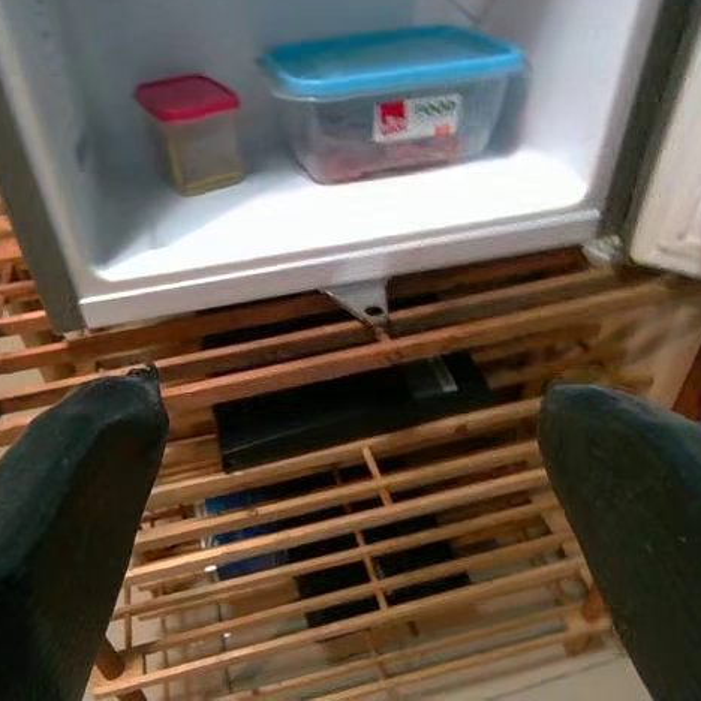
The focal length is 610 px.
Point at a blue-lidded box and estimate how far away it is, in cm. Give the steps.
Location: (376, 102)
Opposite edges: (284, 117), (506, 86)
Span in pixels = √((506 - 284)² + (117 - 86)²) = 224 px
Real span ≈ 17.1 cm
Depth = focal length · real span / span in pixels = 610 · 17.1 / 224 = 46.6 cm
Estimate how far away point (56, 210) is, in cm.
36.3
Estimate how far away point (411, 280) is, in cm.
44.6
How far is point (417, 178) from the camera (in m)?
0.467
